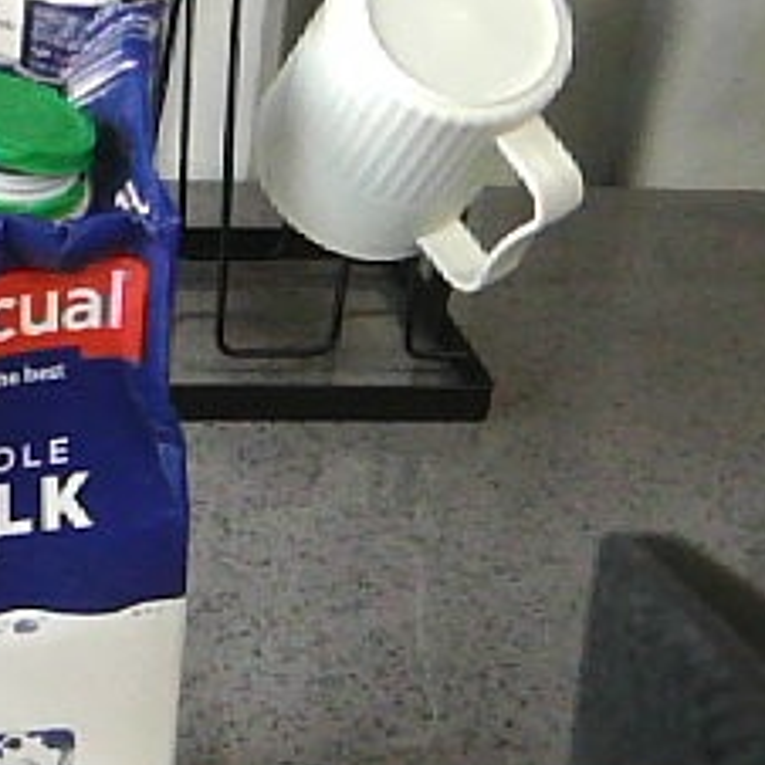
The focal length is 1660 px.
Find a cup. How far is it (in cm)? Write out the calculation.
Pixel: (424, 69)
Endpoints: (308, 28), (580, 193)
Apparent span = sqrt((580 - 308)^2 + (193 - 28)^2) = 318 px
Real span ≈ 9.7 cm
Depth = focal length * real span / apparent span = 1660 * 9.7 / 318 = 50.6 cm
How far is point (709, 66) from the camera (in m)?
0.776
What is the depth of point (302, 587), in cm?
48.7
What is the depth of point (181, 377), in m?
0.581
